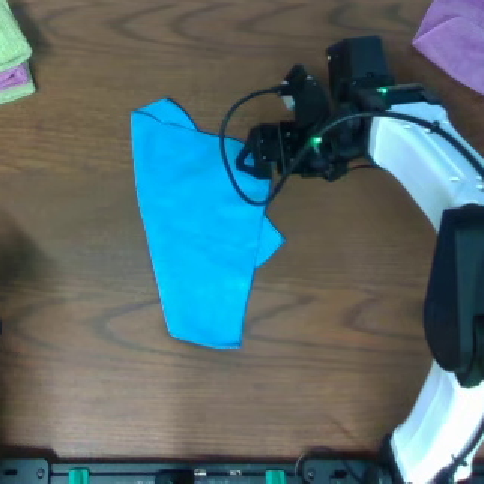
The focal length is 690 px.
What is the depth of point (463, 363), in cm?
49.5
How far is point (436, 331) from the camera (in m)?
0.53
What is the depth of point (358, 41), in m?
0.73
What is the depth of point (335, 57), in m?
0.76
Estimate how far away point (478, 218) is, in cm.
48.7
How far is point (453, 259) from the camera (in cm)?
49.1
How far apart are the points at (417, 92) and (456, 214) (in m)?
0.21
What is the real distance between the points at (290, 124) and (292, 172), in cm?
5.9
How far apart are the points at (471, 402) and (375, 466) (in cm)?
19.3
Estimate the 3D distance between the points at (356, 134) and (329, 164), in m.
0.12
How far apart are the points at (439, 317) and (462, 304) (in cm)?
4.0
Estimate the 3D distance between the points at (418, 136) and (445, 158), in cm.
4.3
